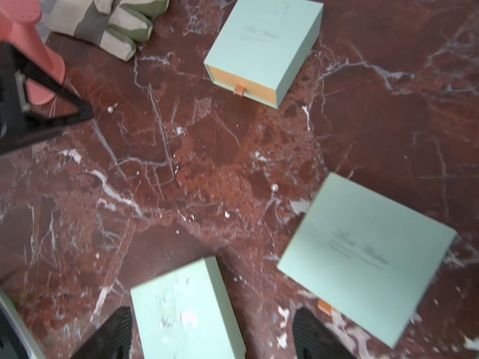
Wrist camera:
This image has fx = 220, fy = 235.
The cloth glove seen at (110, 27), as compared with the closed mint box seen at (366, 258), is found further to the left in the image.
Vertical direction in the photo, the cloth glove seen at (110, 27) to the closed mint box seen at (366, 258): down.
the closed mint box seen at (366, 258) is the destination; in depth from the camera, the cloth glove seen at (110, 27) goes closer
